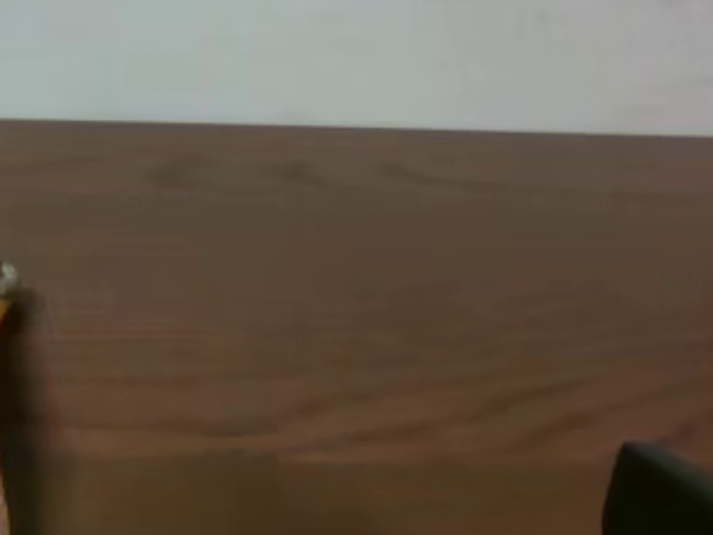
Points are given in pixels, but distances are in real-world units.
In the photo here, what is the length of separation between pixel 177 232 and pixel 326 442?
17.8 centimetres

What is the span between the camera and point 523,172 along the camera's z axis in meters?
0.580

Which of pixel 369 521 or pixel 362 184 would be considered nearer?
pixel 369 521

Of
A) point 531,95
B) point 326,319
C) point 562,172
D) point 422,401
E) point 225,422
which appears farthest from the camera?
point 531,95

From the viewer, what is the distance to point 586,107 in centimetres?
64.3

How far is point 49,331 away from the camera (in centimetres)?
36.1

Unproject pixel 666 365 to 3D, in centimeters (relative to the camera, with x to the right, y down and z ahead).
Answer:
(14.3, 4.6, 41.0)

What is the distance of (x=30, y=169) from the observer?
0.492 metres

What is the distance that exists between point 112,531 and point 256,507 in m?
0.055

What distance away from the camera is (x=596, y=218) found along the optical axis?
0.532 meters

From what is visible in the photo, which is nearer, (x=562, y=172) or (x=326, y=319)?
(x=326, y=319)

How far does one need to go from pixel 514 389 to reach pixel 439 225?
0.148m

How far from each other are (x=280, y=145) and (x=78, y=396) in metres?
0.290

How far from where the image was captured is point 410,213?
50.8cm

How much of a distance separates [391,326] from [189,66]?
27.7 cm

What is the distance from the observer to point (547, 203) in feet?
1.773

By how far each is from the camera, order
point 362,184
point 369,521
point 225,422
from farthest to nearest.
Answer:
point 362,184
point 225,422
point 369,521

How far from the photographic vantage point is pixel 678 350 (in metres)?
0.421

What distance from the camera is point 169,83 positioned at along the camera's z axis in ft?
1.861

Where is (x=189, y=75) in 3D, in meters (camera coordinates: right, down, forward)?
(-0.124, -0.143, 0.567)

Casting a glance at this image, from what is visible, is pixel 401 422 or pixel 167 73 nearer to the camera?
pixel 401 422

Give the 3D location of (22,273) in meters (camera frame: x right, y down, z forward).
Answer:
(-0.178, 0.004, 0.395)

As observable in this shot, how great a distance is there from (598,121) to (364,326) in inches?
13.41
